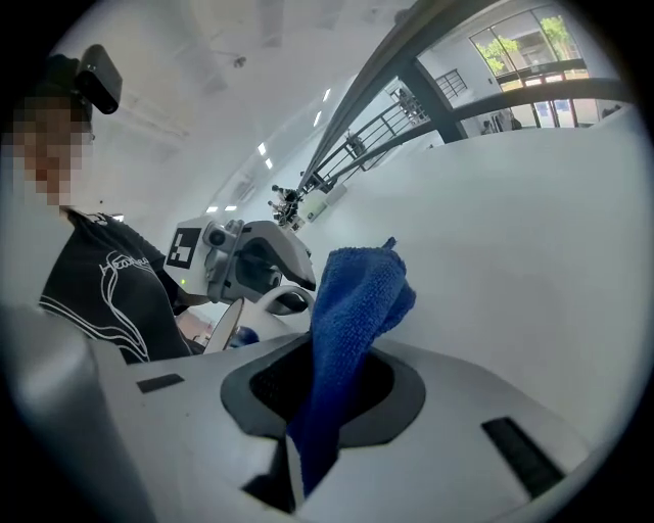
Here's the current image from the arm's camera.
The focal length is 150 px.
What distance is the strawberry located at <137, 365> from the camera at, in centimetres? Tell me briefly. I can't tell, because I don't see any strawberry.
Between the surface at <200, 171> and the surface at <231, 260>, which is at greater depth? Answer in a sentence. Of the pair the surface at <200, 171> and the surface at <231, 260>, the one farther out is the surface at <200, 171>.
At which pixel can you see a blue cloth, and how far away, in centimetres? <352, 306>, 8cm
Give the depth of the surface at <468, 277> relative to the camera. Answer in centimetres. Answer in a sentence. The image puts the surface at <468, 277> at a depth of 8cm.
